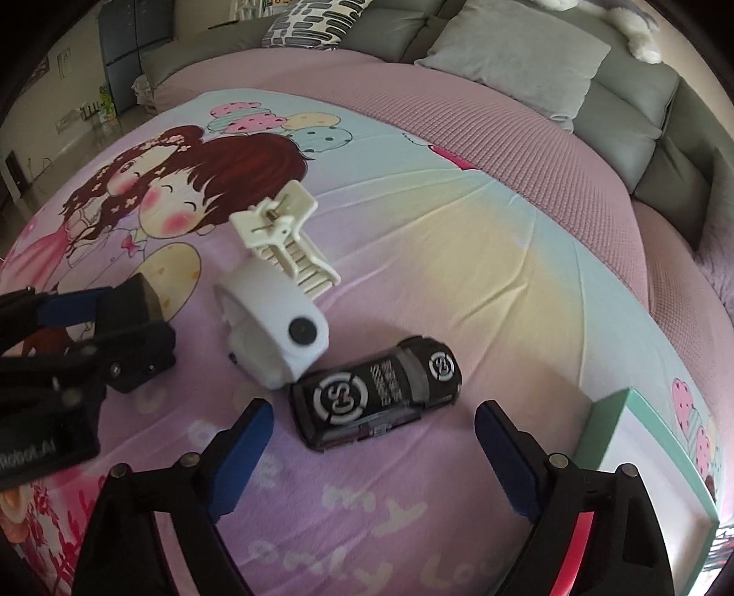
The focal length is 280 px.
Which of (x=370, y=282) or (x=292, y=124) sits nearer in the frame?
(x=370, y=282)

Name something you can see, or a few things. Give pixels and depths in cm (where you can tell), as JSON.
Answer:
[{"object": "white wristband", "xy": [275, 321], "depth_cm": 8.6}, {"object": "tray", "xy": [651, 440]}, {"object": "black toy car", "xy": [376, 394], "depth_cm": 9.7}, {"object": "bedsheet", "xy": [458, 256], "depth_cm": 15.9}]

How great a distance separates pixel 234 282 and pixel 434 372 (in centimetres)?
8.3

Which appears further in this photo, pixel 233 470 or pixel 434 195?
pixel 434 195

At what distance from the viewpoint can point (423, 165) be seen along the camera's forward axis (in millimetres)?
206

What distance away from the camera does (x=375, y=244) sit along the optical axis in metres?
0.156

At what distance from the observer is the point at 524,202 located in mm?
209

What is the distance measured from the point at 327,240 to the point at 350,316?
0.050m

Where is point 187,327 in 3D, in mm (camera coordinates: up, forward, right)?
(-2, 125, -96)

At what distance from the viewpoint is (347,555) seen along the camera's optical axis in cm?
8.8

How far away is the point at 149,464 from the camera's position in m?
0.091

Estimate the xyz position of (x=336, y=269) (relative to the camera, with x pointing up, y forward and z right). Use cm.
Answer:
(2.8, 14.6, -1.8)

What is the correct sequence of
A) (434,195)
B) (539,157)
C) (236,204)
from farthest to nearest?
(539,157) > (434,195) > (236,204)

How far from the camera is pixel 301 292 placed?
0.092 m

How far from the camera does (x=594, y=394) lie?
127 millimetres

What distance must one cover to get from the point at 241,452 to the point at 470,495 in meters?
0.096

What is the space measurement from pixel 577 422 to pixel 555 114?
0.643 m

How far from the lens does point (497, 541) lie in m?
0.092
